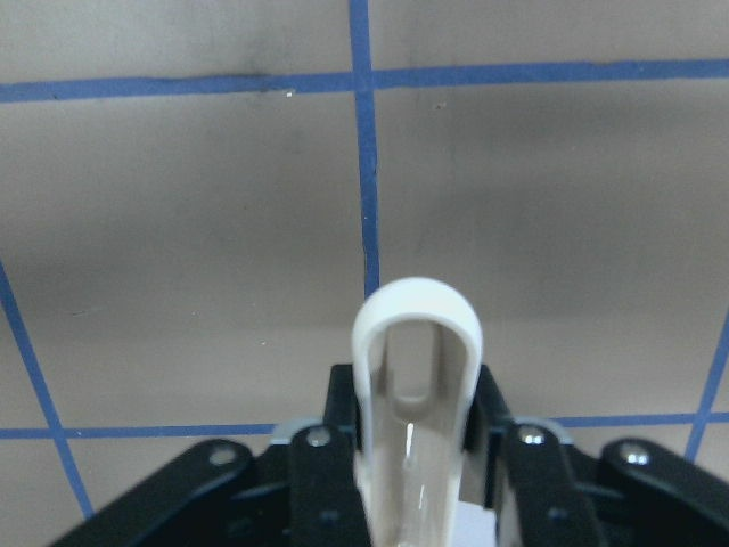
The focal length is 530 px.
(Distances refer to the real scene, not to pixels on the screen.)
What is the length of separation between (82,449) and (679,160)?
0.449 metres

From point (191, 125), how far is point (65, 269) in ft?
0.413

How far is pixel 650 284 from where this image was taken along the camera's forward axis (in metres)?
0.329

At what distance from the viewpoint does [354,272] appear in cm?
32.4

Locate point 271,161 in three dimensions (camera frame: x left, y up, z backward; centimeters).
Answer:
(5.5, 6.3, -29.9)

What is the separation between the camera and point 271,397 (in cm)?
36.9

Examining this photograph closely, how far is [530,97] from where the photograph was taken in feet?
0.930

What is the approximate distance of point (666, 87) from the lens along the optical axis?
281 millimetres

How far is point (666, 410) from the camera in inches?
14.71

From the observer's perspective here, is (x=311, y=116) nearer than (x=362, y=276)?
Yes

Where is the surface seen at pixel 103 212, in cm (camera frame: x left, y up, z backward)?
(15.9, 3.5, -31.4)

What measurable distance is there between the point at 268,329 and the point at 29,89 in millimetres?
192

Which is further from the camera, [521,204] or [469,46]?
[521,204]

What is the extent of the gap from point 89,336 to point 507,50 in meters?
0.311

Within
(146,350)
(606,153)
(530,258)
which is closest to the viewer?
(606,153)

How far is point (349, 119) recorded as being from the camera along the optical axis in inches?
11.39

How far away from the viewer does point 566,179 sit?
0.301m

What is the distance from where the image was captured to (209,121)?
0.292 meters

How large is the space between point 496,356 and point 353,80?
0.196 meters

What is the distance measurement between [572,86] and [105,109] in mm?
255

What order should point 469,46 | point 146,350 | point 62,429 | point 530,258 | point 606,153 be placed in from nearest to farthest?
point 469,46 → point 606,153 → point 530,258 → point 146,350 → point 62,429

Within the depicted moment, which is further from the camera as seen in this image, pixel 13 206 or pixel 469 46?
pixel 13 206

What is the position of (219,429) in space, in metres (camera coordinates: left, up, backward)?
(0.110, -0.115, -0.385)
